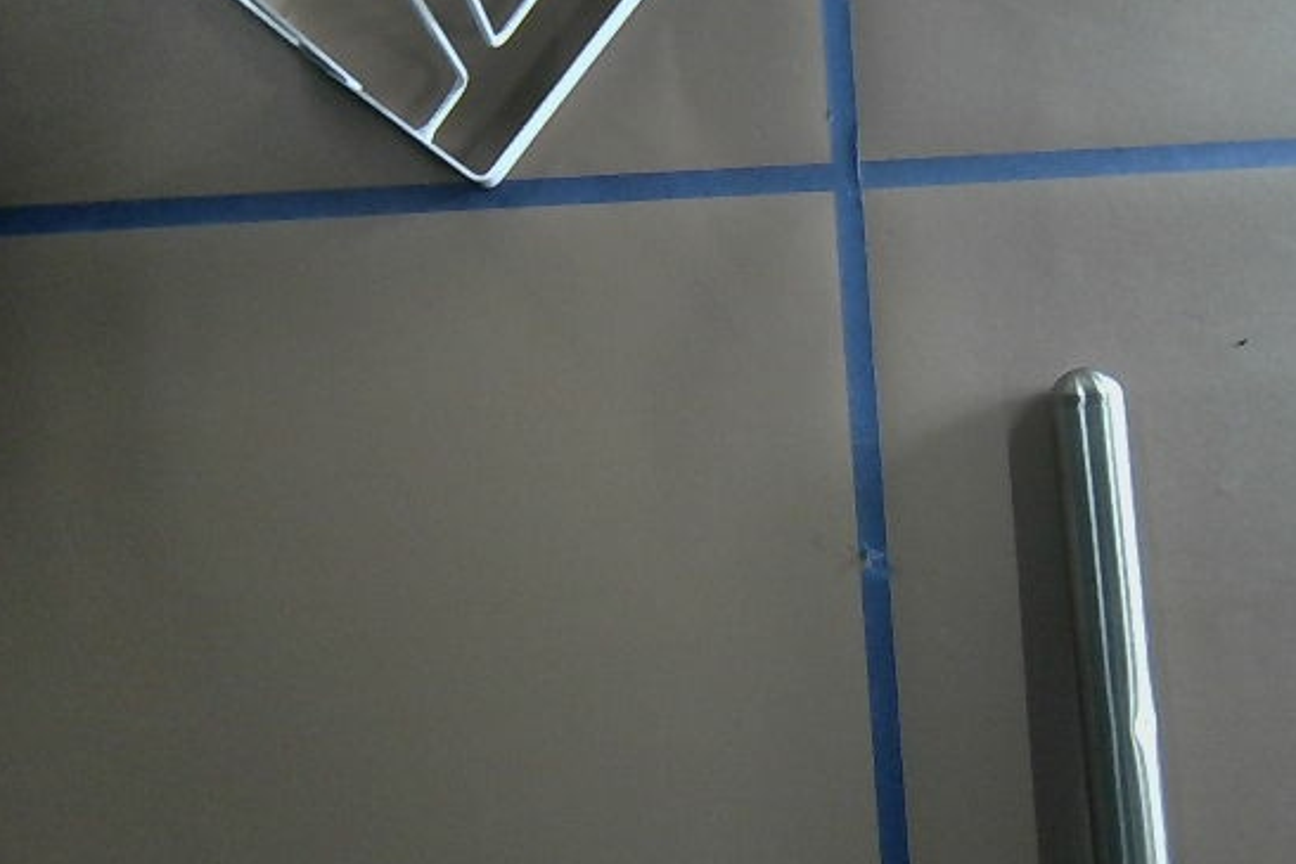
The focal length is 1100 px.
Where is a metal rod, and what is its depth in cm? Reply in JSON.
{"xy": [1107, 640], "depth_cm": 36.9}
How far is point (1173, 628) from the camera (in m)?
0.384
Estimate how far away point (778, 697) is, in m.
0.376
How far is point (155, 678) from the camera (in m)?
0.364
